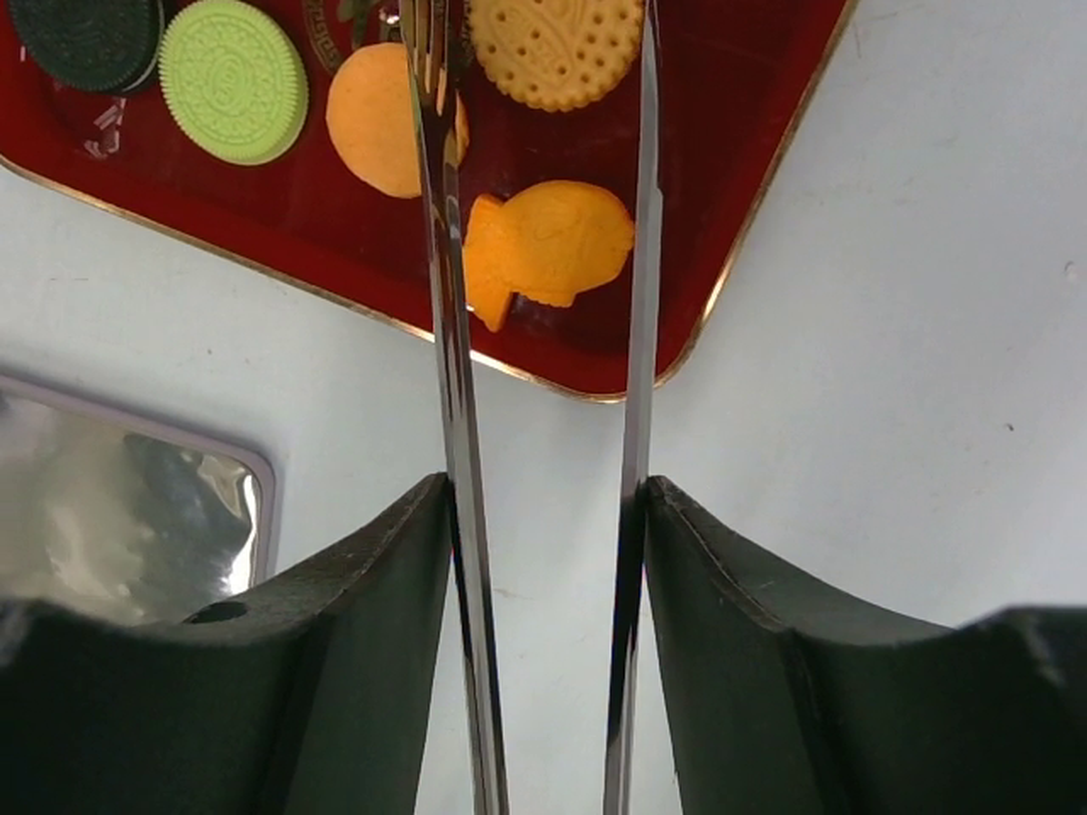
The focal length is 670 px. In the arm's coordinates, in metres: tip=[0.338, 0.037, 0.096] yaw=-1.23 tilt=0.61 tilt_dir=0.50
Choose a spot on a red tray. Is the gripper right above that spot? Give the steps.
Red tray: at (741, 60)
Spot straight below the gripper: (571, 408)
Gap right in the image ≈ 0.048 m
Gap up in the image ≈ 0.101 m
Image right, in the arm's axes = (cos(yaw), sin(yaw)) = (cos(-1.23), sin(-1.23)) = (0.334, -0.942)
Image up, in the arm's axes = (-sin(yaw), cos(yaw)) = (0.942, 0.334)
Move = gap right · image right + gap up · image up = 0.048 · (0.334, -0.942) + 0.101 · (0.942, 0.334) = (0.111, -0.011) m
Goal = tip + move = (0.338, 0.037) + (0.111, -0.011) = (0.449, 0.026) m
Distance to move = √(0.111² + (-0.011)²) = 0.112 m
Lined up (within 0.02 m)? 0.112 ≥ 0.02, so no
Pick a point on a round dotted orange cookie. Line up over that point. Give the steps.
Round dotted orange cookie: at (552, 55)
Spot straight below the gripper: (571, 408)
Gap right in the image ≈ -0.004 m
Gap up in the image ≈ 0.101 m
Image right, in the arm's axes = (cos(yaw), sin(yaw)) = (cos(-1.23), sin(-1.23)) = (0.334, -0.942)
Image up, in the arm's axes = (-sin(yaw), cos(yaw)) = (0.942, 0.334)
Move = gap right · image right + gap up · image up = -0.004 · (0.334, -0.942) + 0.101 · (0.942, 0.334) = (0.094, 0.038) m
Goal = tip + move = (0.338, 0.037) + (0.094, 0.038) = (0.432, 0.075) m
Distance to move = √(0.094² + 0.038²) = 0.101 m
Already lined up (within 0.02 m)? 0.101 ≥ 0.02, so no
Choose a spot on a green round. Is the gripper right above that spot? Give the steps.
Green round: at (235, 92)
Spot straight below the gripper: (571, 408)
Gap right in the image ≈ -0.099 m
Gap up in the image ≈ 0.096 m
Image right, in the arm's axes = (cos(yaw), sin(yaw)) = (cos(-1.23), sin(-1.23)) = (0.334, -0.942)
Image up, in the arm's axes = (-sin(yaw), cos(yaw)) = (0.942, 0.334)
Move = gap right · image right + gap up · image up = -0.099 · (0.334, -0.942) + 0.096 · (0.942, 0.334) = (0.057, 0.125) m
Goal = tip + move = (0.338, 0.037) + (0.057, 0.125) = (0.395, 0.162) m
Distance to move = √(0.057² + 0.125²) = 0.137 m
Lined up (within 0.02 m)? 0.137 ≥ 0.02, so no
